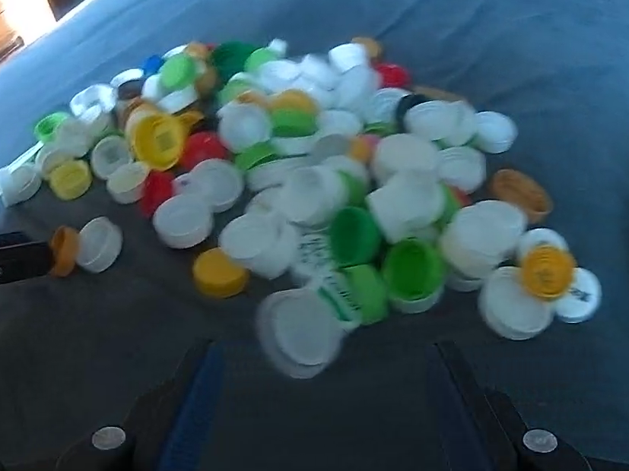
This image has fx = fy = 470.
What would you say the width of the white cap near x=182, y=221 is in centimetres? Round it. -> 3 centimeters
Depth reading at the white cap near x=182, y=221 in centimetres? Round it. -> 25 centimeters
